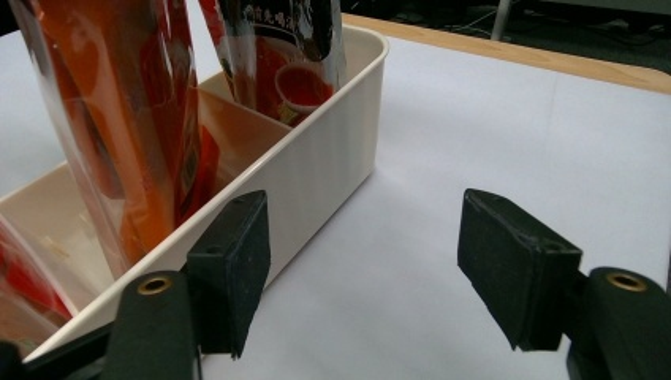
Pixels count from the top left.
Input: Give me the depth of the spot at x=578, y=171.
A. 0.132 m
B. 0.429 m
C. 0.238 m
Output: C. 0.238 m
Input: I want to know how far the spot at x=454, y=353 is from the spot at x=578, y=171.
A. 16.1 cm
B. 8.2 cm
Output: A. 16.1 cm
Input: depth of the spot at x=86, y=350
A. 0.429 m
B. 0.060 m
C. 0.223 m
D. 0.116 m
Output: B. 0.060 m
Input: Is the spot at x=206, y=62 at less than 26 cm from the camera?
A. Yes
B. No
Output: B. No
